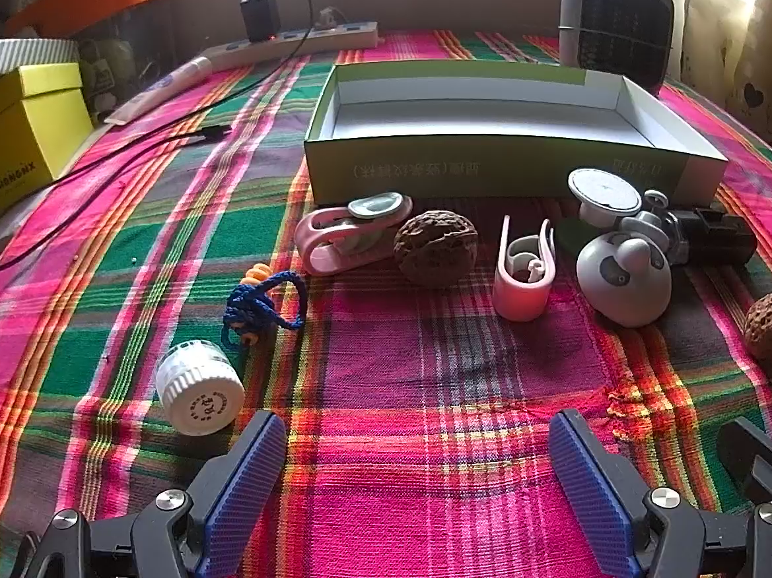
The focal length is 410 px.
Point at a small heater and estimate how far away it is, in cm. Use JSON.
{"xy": [617, 19], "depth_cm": 27.8}
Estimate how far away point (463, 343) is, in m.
0.14
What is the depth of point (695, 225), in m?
0.16
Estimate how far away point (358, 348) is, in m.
0.14
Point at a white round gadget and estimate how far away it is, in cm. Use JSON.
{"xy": [199, 385], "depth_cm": 10.4}
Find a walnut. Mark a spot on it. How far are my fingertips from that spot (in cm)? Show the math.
Where the fingertips would meet: at (416, 414), depth ≈ 13.1 cm
Walnut: at (434, 243), depth ≈ 14.3 cm
Ahead = object depth - fingertip depth = 14.3 - 13.1 = 1.2 cm
Right of the fingertips ≈ 0.6 cm
Down from the fingertips ≈ -5.8 cm
Distance = √(ahead² + right² + down²) = √(1.2² + 0.6² + (-5.8)²) = 6.0 cm
